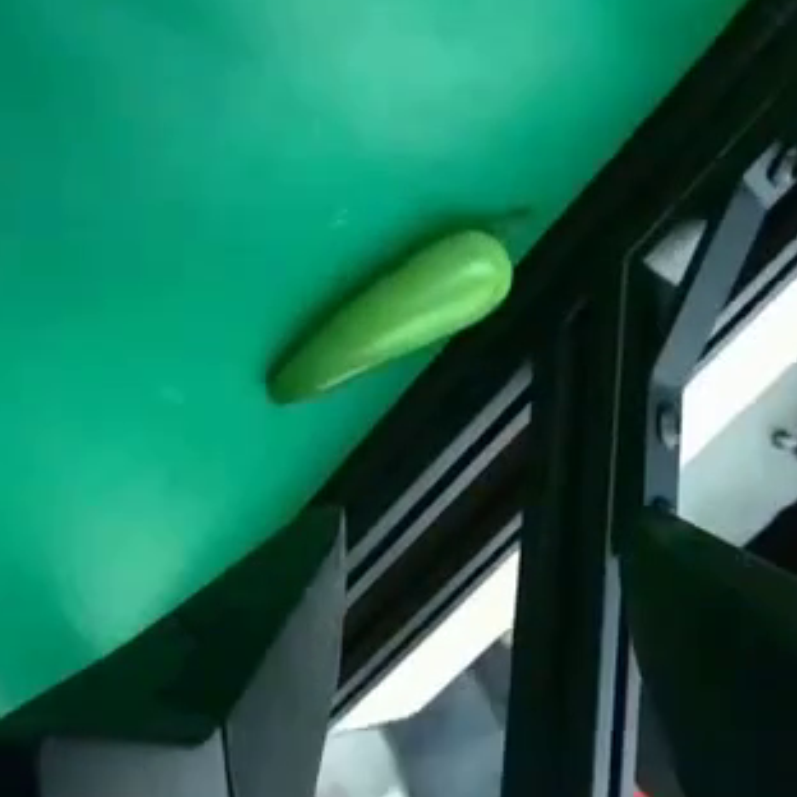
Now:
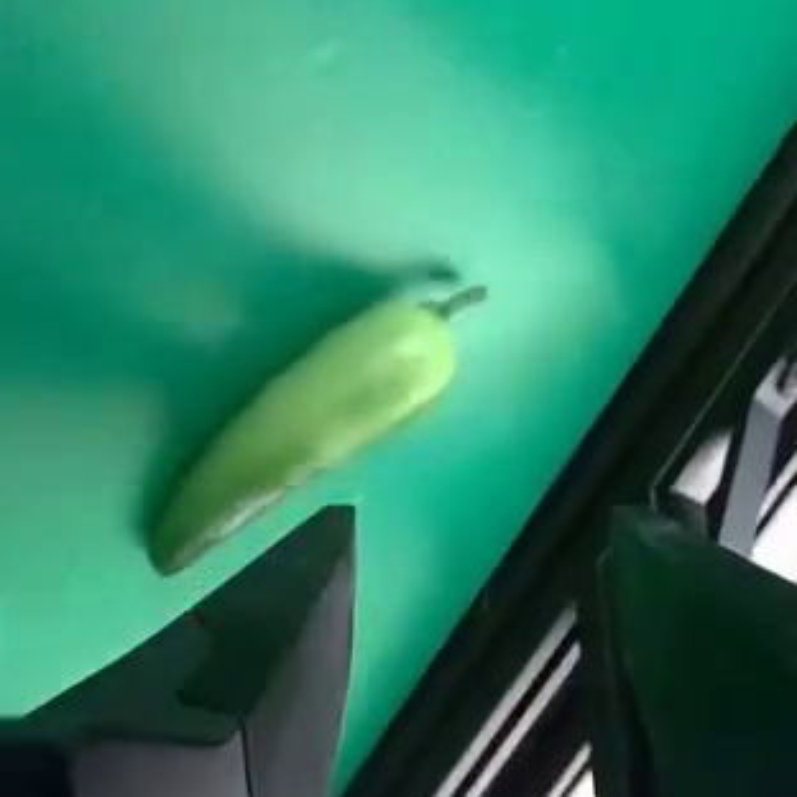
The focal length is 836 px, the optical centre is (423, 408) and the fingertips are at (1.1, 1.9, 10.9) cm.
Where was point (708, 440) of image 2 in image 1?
[680, 227]
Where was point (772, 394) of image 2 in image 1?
[761, 180]
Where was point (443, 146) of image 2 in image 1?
out of view
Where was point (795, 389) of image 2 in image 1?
[786, 178]
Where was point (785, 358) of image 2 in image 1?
[781, 143]
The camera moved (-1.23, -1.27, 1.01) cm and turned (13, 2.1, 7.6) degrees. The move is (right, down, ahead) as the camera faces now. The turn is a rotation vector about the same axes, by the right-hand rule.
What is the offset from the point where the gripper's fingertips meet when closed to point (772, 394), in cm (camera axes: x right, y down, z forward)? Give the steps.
Match in image 1: (761, 180)
Lens distortion: small
With the camera's turn undone = (761, 180) rotated by (-13, -2.1, -7.6) degrees = (694, 338)
Shift in x = 694 − 772 = -78 px
Pixels from centre = 694 − 423 = 271 px
Depth = (focal length × move right − pixels from centre × move ahead) / shift = (836 × (-1.23) − 271 × 1.01) / (-78) = (-1028.28 − 273.71) / (-78) = -1301.99 / (-78) = 16.7 cm
Right of the camera = (x − centre x) × depth / focal length = (772 − 423) × 16.7 / 836 = 7.0 cm
Down from the camera = (y − centre y) × depth / focal length = (394 − 408) × 16.7 / 836 = -0.3 cm
Offset = (right, down, depth) − fingertips = (7.0, -0.3, 16.7) − (1.1, 1.9, 10.9) = (5.9, -2.2, 5.8) cm
Is that point where the fingertips would close? no
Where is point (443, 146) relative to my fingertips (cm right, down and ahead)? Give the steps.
Match in image 1: out of view, so can't triangulate
Depth ≈ 11.4 cm
Right of the camera = (x − centre x) × depth / focal length = (443 − 423) × 11.4 / 836 = 0.3 cm
Down from the camera = (y − centre y) × depth / focal length = (146 − 408) × 11.4 / 836 = -3.6 cm
Offset = (right, down, depth) − fingertips = (0.3, -3.6, 11.4) − (1.1, 1.9, 10.9) = (-0.8, -5.5, 0.5) cm
Is that point where the fingertips would close? no
